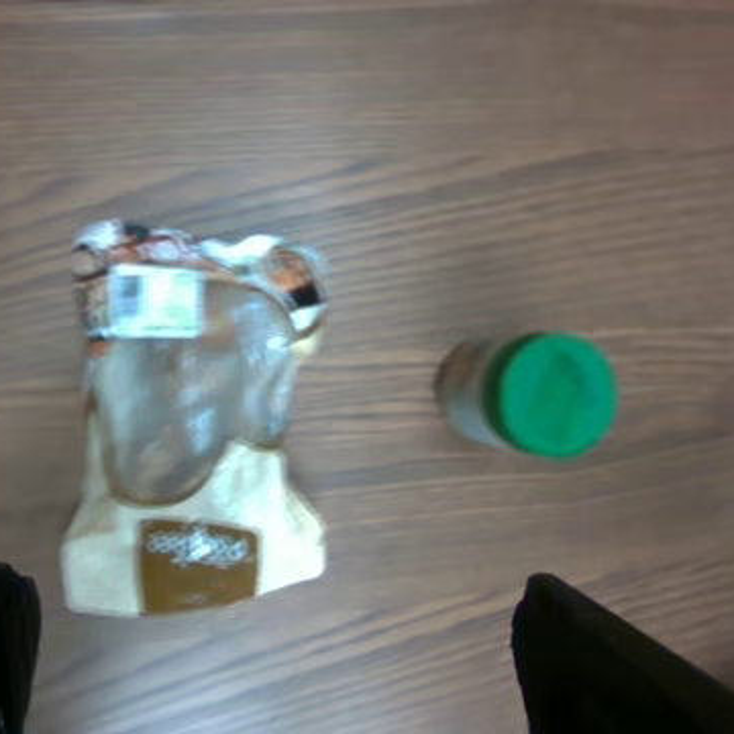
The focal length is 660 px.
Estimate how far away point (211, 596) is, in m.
0.387
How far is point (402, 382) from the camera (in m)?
0.422
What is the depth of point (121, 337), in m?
0.370
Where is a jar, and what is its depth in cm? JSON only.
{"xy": [522, 386], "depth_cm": 34.4}
